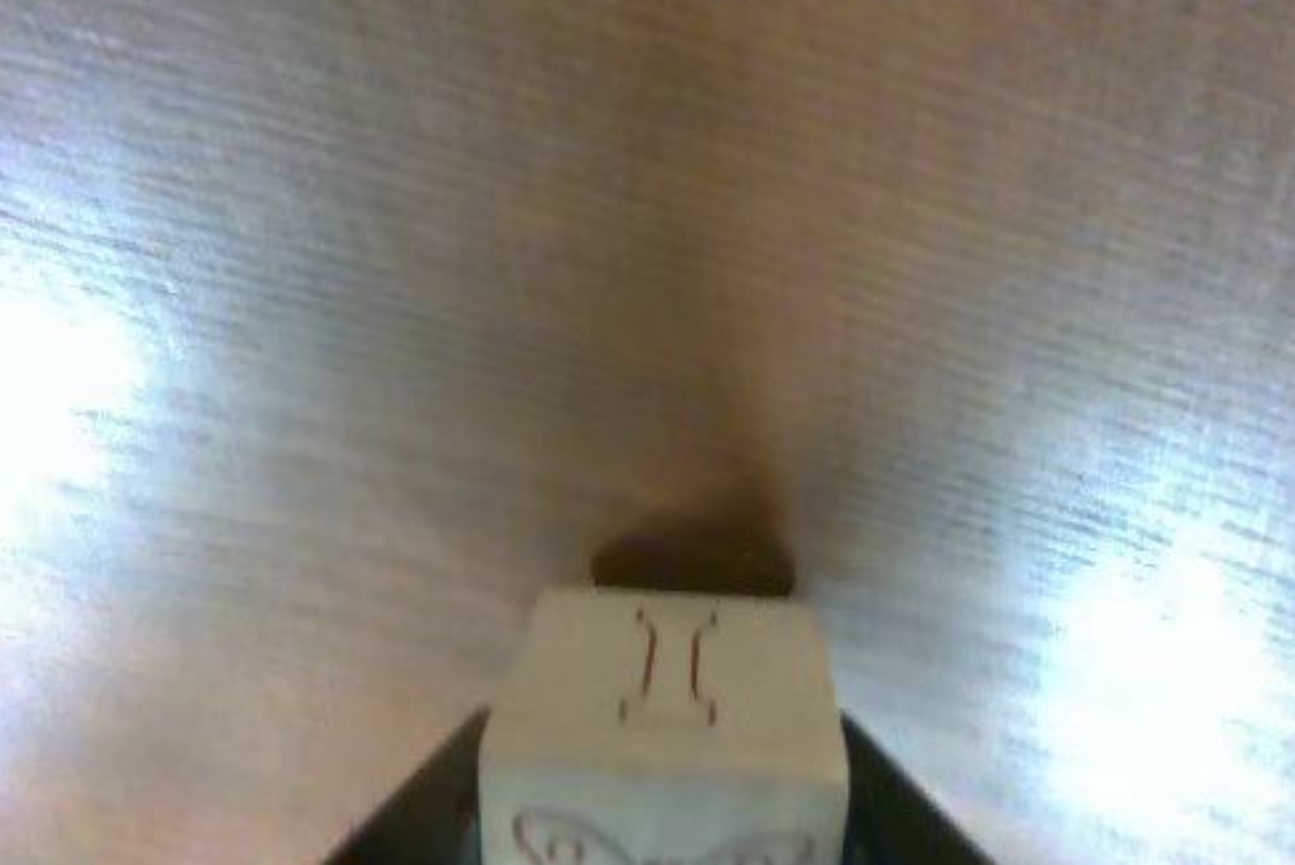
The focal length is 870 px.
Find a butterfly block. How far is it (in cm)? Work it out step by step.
Pixel: (660, 743)
Edge pixels: (482, 753), (844, 753)
Span in pixels = 844 - 482 = 362 px
Real span ≈ 3.0 cm
Distance from the camera = focal length × real span / span in pixels = 870 × 3.0 / 362 = 7.2 cm
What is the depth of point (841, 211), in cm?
7.5
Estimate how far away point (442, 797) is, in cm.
7.1
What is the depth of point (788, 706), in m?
0.077
